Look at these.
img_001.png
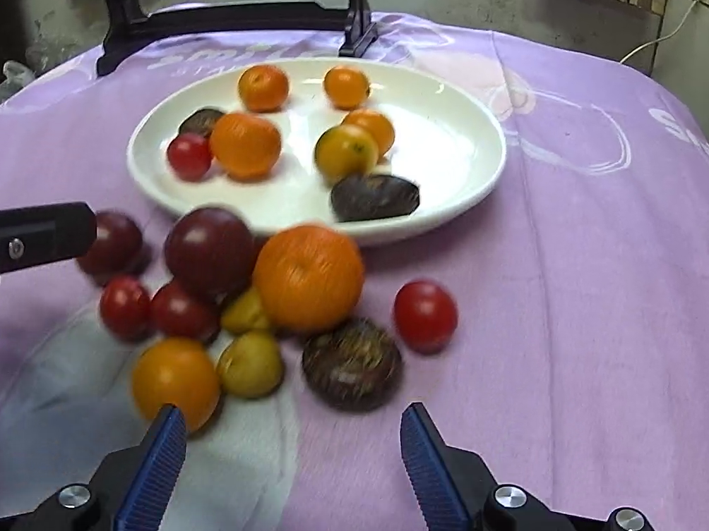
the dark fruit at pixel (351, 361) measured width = 3.8 centimetres
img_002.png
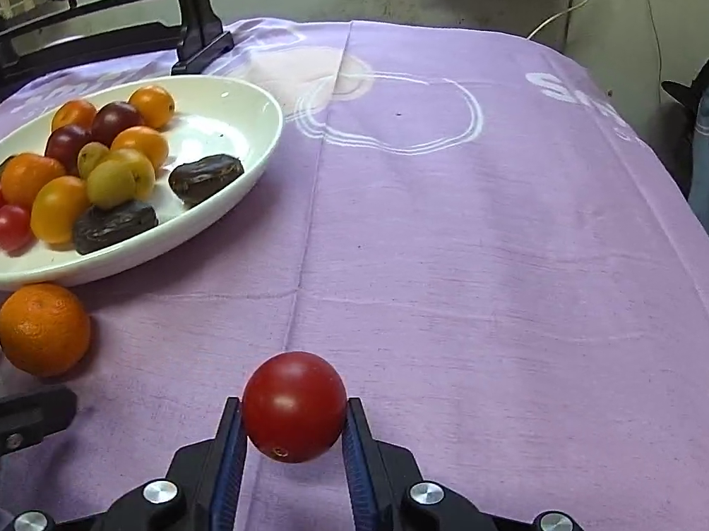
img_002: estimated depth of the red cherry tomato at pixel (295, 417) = 10.5 centimetres
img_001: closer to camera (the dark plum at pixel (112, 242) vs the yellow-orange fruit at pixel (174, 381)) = The yellow-orange fruit
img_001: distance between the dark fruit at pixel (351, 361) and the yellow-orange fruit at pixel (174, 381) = 6.7 centimetres
